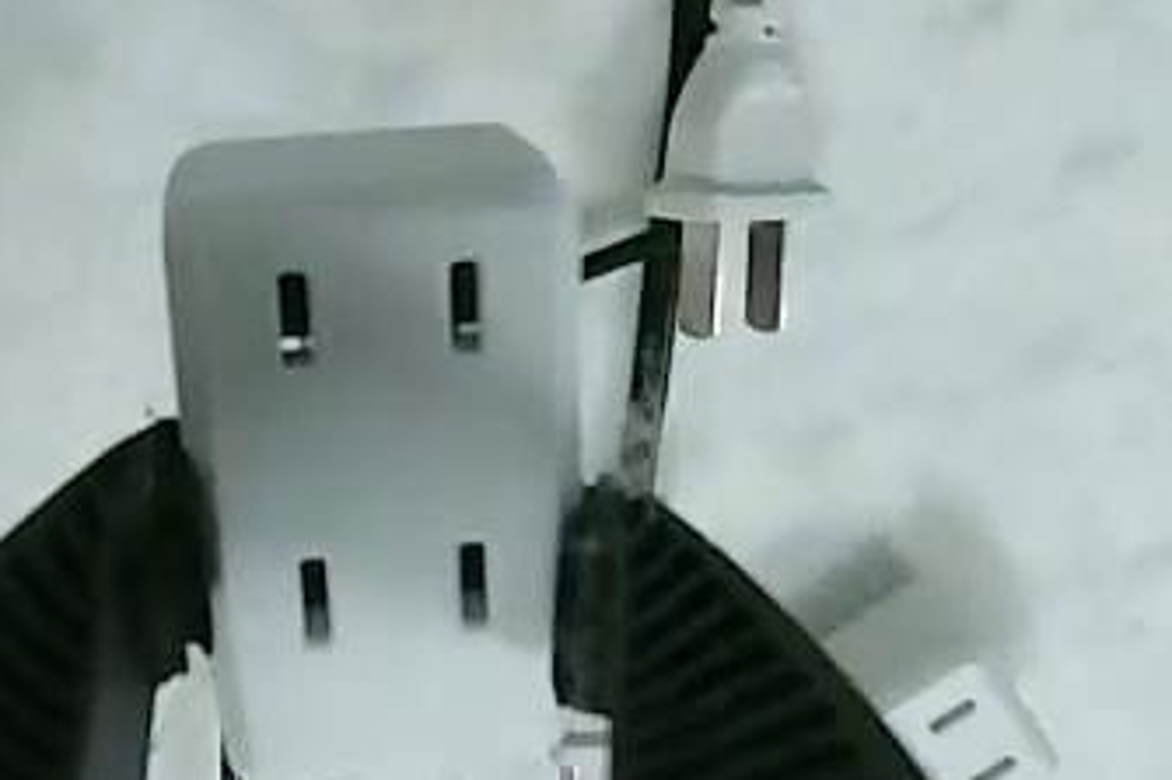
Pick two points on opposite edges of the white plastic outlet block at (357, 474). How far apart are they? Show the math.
Actual span ≈ 3.0 cm
Edges: (207, 485), (573, 459)
Span in pixels = sqrt((573 - 207)^2 + (485 - 459)^2) = 367 px
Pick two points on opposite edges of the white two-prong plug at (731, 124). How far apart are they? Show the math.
Actual span ≈ 2.1 cm
Edges: (673, 110), (815, 146)
Span in pixels = sqrt((815 - 673)^2 + (146 - 110)^2) = 146 px
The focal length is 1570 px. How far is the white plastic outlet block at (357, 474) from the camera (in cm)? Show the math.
Depth = focal length * actual span / span in pixels = 1570 * 3.0 / 367 = 12.8 cm
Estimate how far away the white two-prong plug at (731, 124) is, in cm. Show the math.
Depth = focal length * actual span / span in pixels = 1570 * 2.1 / 146 = 22.6 cm
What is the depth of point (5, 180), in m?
0.208
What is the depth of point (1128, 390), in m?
0.245
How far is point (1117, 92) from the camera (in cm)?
23.0
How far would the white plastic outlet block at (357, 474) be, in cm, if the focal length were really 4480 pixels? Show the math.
Depth = focal length * actual span / span in pixels = 4480 * 3.0 / 367 = 36.6 cm
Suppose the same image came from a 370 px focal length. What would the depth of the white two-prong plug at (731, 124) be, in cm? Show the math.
Depth = focal length * actual span / span in pixels = 370 * 2.1 / 146 = 5.3 cm
